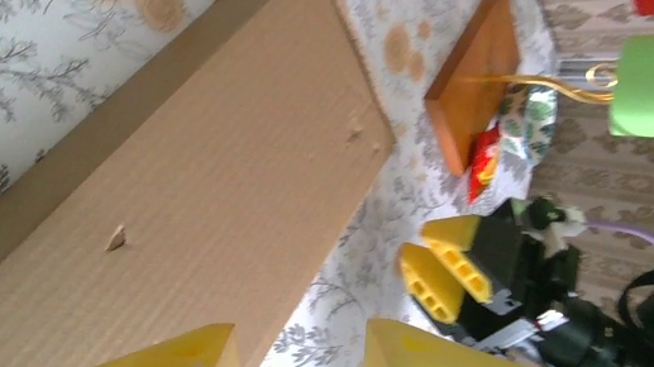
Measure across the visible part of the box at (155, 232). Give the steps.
Actual size ≈ 16.4 cm
Endpoints: (68, 136), (264, 352)
Size in pixels = sqrt((264 - 68)^2 + (352 - 136)^2) = 292 px
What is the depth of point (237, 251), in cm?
26.7
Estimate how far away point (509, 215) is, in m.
0.403
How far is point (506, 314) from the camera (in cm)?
33.0
